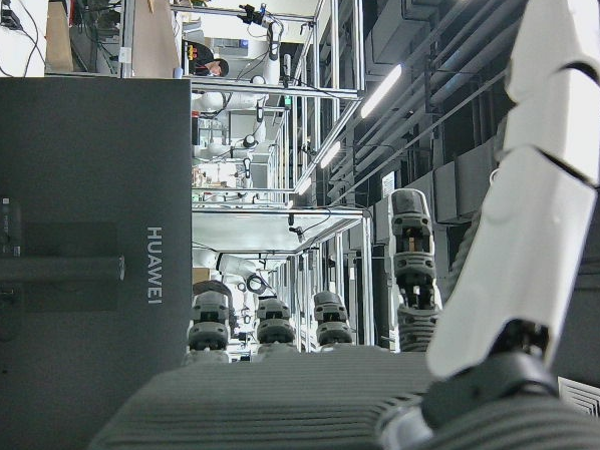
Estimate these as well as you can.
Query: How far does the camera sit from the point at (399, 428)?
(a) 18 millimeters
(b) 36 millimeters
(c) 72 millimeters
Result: c
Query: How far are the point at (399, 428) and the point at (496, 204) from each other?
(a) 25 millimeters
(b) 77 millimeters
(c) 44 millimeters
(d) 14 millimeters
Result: c
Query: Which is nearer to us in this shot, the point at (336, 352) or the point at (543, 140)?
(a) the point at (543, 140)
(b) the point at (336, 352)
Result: a
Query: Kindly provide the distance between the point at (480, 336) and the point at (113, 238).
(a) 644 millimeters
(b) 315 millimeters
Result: a
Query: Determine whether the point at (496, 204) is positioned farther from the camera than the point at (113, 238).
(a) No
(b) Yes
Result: a
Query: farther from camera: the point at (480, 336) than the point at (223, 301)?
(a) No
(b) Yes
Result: a
